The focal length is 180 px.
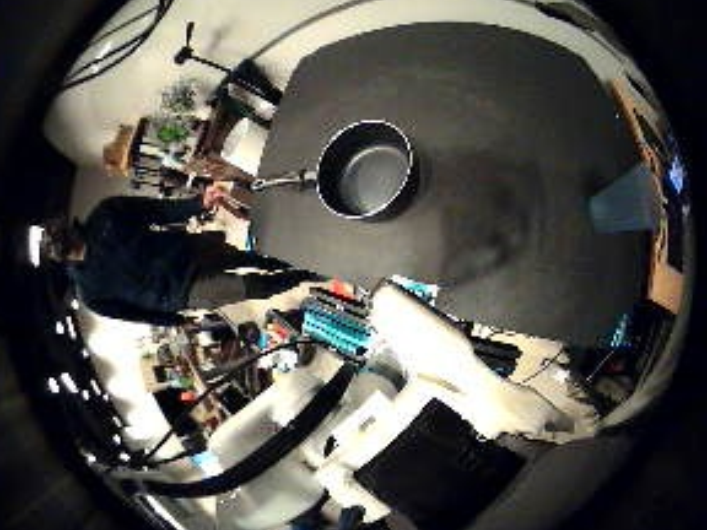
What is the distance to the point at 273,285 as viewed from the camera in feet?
3.800

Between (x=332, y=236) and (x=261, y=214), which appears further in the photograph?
(x=261, y=214)

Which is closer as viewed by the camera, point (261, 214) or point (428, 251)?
point (428, 251)

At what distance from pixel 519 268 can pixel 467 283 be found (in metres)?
0.100

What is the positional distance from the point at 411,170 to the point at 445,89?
282mm

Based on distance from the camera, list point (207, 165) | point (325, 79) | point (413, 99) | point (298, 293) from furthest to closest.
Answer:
point (298, 293) → point (207, 165) → point (325, 79) → point (413, 99)

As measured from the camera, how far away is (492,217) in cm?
28.5

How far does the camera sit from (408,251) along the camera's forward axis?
363mm

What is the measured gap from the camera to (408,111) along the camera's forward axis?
34.4cm

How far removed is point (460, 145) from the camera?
301 millimetres

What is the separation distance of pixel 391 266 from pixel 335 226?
0.165 meters

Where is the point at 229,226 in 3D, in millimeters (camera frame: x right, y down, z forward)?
(-1744, -511, 2335)

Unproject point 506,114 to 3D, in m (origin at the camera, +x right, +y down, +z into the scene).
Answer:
(0.321, -0.307, 0.241)

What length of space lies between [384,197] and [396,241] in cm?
9.7

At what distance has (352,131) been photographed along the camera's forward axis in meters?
0.332

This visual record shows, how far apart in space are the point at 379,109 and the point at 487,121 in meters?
0.259

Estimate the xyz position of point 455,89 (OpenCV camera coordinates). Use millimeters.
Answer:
(234, -398, 285)

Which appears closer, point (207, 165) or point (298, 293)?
point (207, 165)

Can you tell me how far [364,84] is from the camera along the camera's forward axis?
0.393 meters

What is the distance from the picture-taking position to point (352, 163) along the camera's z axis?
41.1cm

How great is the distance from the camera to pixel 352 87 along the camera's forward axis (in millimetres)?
411

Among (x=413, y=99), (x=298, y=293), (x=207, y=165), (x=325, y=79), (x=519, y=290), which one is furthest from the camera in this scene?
(x=298, y=293)

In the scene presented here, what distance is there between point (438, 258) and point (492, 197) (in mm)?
155
